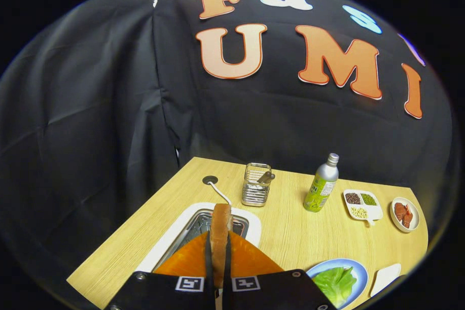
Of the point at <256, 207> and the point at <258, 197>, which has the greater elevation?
The point at <258, 197> is higher.
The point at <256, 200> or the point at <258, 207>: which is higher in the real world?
It's the point at <256, 200>.
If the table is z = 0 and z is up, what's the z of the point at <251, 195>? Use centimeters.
It's 3.9 cm up.
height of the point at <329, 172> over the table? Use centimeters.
Its height is 15.8 cm.
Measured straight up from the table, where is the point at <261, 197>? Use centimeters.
Its height is 3.3 cm.
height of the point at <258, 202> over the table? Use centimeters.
Its height is 2.0 cm.
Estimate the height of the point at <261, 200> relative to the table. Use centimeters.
Its height is 2.7 cm.
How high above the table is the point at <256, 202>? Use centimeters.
It's 1.9 cm up.
